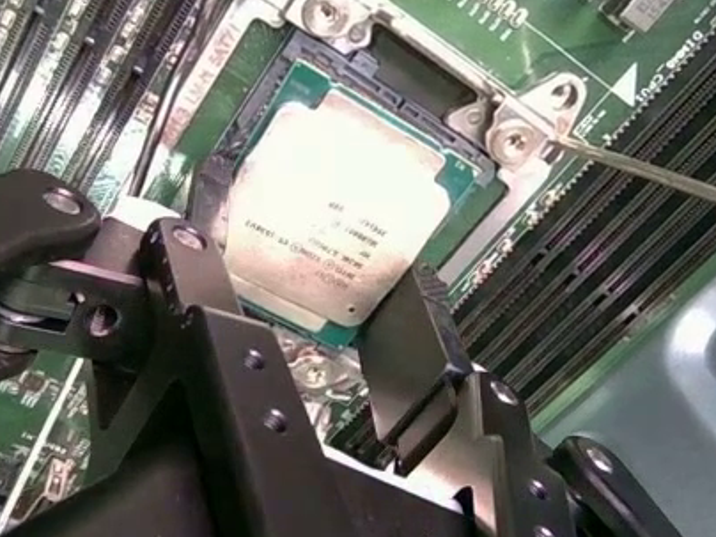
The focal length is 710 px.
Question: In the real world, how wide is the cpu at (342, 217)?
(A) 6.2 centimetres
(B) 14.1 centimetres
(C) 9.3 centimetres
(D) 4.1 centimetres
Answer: (D)

